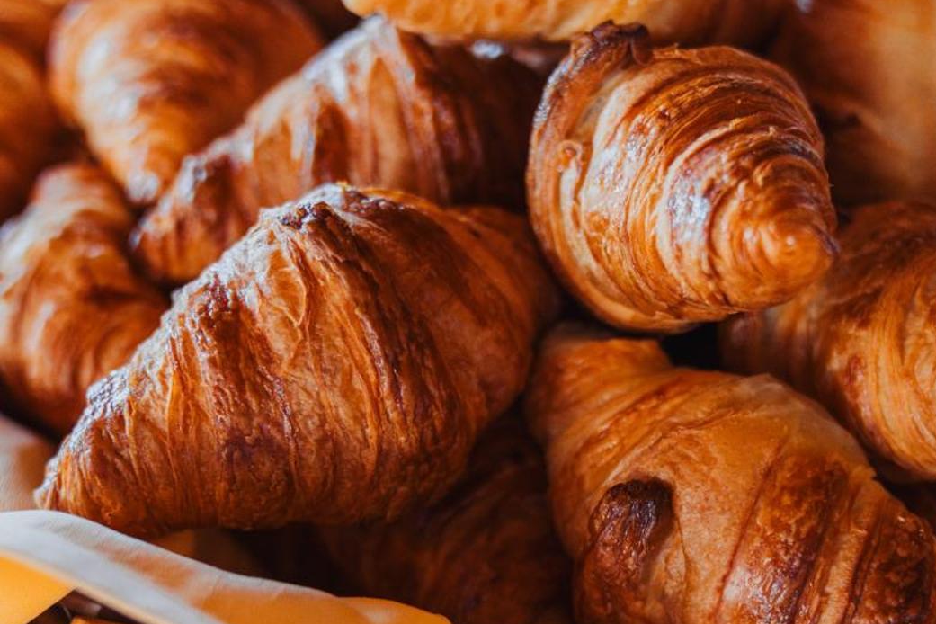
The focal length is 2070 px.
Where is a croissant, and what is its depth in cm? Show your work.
Position in the image: (314, 372)
Edge pixels: (44, 505), (537, 257)
Size in pixels = sqrt((537 - 44)^2 + (505 - 257)^2) = 552 px
Real size: about 12.5 cm
Depth = focal length * real size / size in pixels = 2070 * 12.5 / 552 = 46.9 cm
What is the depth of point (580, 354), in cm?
49.3
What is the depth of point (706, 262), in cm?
44.9
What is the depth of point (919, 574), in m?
0.45
